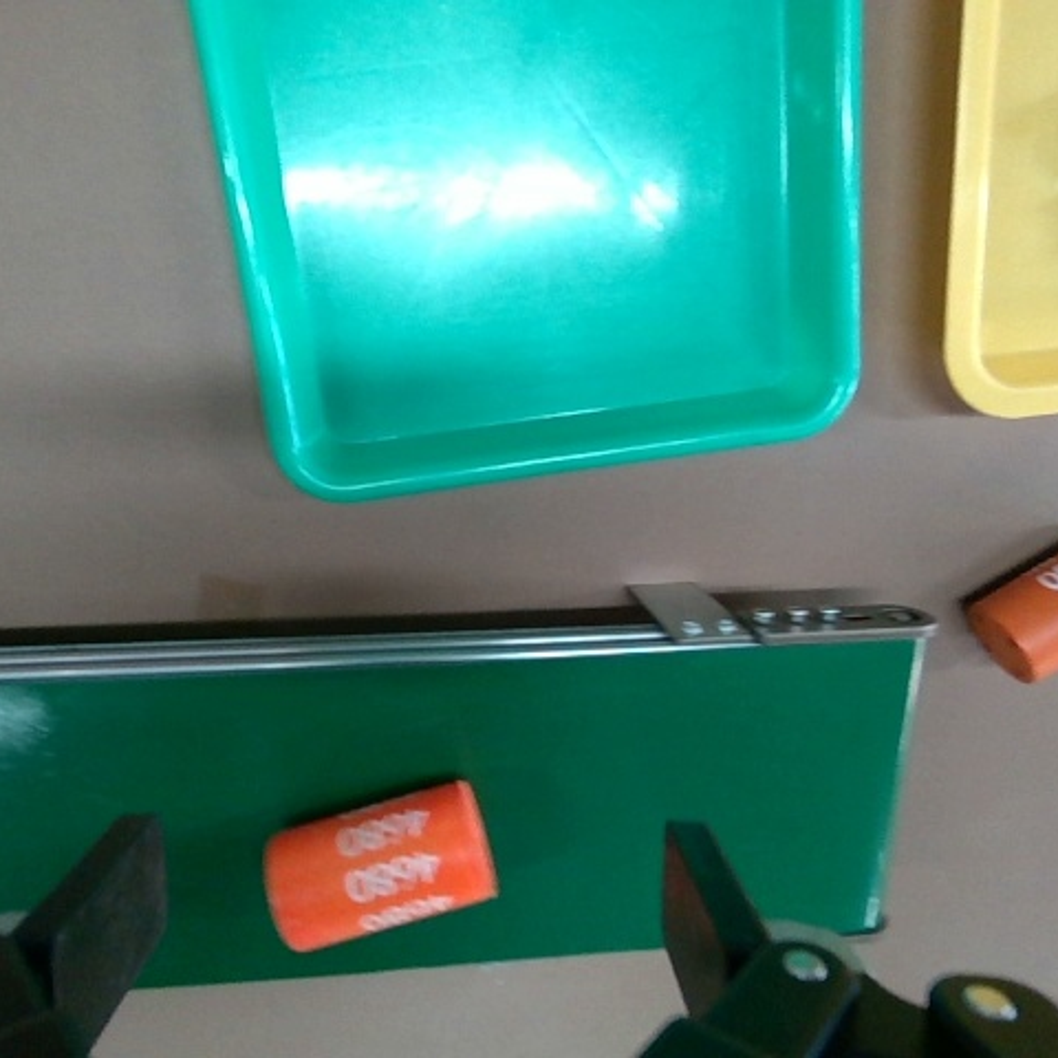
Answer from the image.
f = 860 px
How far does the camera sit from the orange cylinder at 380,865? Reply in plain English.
It's 13.0in away.

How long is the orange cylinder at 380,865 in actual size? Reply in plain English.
I'd guess 3.5in.

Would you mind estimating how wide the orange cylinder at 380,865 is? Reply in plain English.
Best guess: 1.9in.

